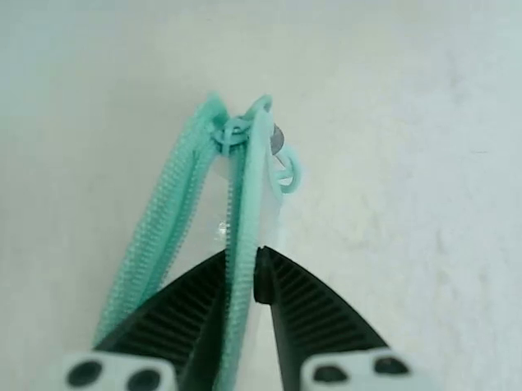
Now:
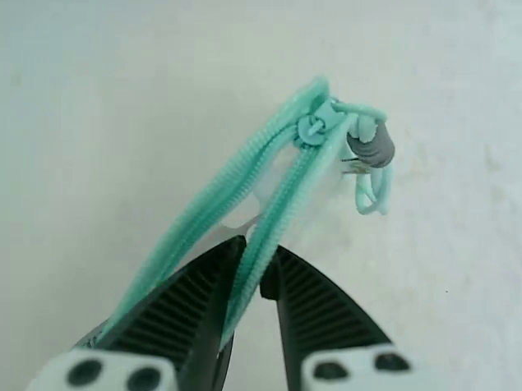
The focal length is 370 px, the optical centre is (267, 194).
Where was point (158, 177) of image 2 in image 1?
[90, 202]
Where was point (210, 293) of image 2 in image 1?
on the gripper
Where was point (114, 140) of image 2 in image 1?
[45, 151]
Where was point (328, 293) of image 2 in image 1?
on the gripper
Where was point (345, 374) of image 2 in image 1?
on the gripper
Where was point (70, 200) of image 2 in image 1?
out of view
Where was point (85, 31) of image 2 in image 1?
[27, 22]
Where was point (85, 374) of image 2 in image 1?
on the gripper
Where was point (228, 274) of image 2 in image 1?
on the gripper
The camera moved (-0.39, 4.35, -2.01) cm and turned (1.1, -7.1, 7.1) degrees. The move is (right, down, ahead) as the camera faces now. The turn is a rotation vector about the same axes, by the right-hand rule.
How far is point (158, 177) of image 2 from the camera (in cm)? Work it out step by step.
Same point in image 1: (90, 202)
Lens distortion: small
Without the rotation = (90, 202) rotated by (-1.1, 7.1, -7.1) degrees = (146, 227)
Shift in y = 227 - 177 = 50 px
Pixels from centre = 227 - 194 = 33 px
Depth = (focal length * move down - pixels from centre * move ahead) / shift = (370 * 4.35 - 33 * (-2.01)) / 50 = (1609.5 - (-66.33)) / 50 = 1675.83 / 50 = 33.5 cm
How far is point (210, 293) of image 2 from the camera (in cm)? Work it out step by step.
Same point in image 1: it moves with the camera, so can't triangulate
Depth by eye: about 10.8 cm
